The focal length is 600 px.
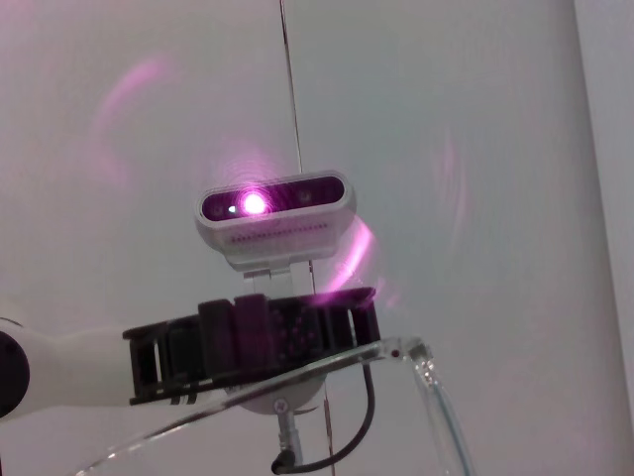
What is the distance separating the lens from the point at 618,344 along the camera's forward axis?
736mm

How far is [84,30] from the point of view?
2.329 ft

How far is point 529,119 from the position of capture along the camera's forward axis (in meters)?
0.725

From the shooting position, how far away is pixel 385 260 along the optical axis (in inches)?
28.64

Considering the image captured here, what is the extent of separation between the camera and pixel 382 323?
727 millimetres

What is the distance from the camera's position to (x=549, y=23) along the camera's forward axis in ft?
2.379

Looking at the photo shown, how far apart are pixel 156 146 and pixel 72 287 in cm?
19.2

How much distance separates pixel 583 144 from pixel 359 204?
0.280m

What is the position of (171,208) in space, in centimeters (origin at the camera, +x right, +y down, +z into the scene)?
(-18.1, -3.7, 71.7)

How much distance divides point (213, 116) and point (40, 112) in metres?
0.201

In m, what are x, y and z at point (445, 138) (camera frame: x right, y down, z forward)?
(0.146, -0.122, 0.722)

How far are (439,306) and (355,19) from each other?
1.175 ft

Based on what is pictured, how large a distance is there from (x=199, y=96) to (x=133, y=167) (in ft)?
0.376

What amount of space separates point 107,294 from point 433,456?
435 millimetres

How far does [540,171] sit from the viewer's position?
28.66 inches

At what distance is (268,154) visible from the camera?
0.717 metres

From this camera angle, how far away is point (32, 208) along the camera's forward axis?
2.322ft

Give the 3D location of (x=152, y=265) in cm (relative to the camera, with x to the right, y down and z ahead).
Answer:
(-20.4, 3.0, 71.6)
